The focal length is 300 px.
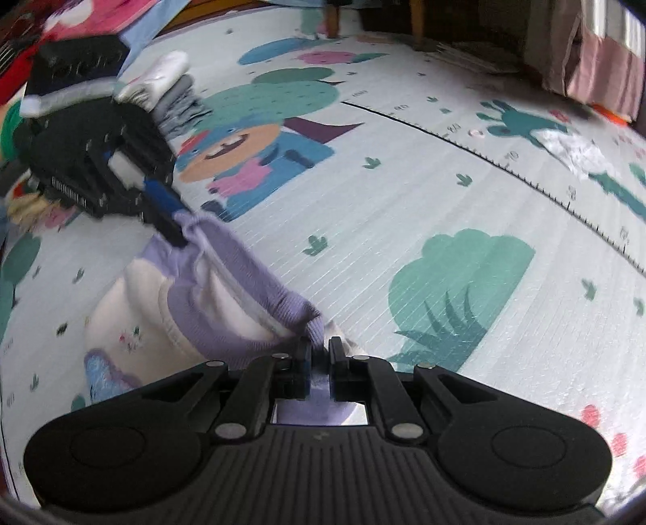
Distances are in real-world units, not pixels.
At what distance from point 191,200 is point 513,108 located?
0.607 metres

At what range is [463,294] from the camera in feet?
0.792

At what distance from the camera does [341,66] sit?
2.020ft

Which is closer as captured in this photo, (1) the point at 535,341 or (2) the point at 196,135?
(1) the point at 535,341

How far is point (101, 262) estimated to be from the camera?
32.8 centimetres

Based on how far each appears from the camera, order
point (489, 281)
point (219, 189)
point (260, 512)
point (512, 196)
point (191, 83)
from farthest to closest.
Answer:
point (191, 83), point (219, 189), point (512, 196), point (489, 281), point (260, 512)

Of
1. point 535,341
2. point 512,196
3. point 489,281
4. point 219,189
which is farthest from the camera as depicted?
point 219,189

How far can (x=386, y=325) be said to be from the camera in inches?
9.29

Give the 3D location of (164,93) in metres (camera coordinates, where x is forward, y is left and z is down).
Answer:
(0.405, 0.273, -0.316)

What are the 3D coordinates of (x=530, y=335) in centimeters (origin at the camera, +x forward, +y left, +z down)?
(20.9, -18.2, 5.3)

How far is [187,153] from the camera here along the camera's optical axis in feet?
1.463

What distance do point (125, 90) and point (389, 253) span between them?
632mm

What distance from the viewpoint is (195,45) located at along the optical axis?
25.14 inches

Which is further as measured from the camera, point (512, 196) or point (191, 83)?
point (191, 83)

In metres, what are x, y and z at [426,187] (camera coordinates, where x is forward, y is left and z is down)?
(0.323, -0.124, -0.100)

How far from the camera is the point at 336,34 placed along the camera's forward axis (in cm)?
87.0

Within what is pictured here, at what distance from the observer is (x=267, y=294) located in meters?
0.180

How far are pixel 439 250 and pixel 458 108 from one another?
347 millimetres

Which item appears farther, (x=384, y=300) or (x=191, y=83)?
(x=191, y=83)

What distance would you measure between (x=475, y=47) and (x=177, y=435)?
1.039 m

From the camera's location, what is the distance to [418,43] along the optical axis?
26.83 inches

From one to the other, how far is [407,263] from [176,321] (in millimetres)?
199

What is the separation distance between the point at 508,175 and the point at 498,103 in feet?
0.885
